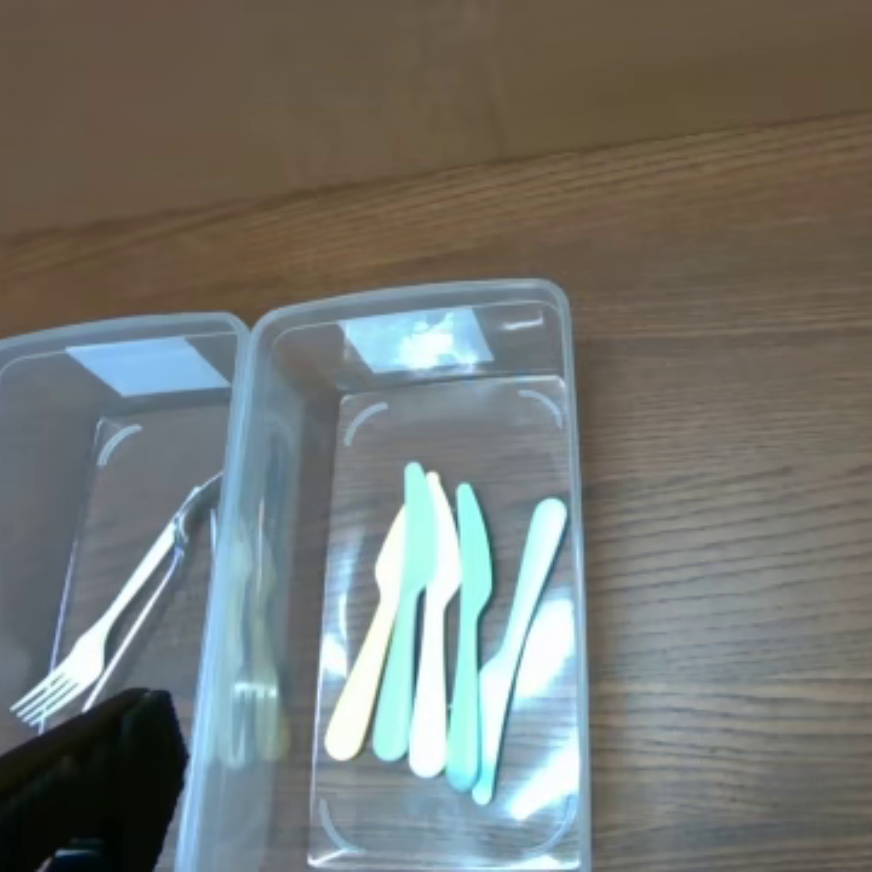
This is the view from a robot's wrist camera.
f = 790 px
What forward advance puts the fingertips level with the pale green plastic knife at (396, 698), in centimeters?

27.6 cm

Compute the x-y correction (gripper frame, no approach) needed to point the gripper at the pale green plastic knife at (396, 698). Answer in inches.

left: 3.4 in, down: 10.1 in

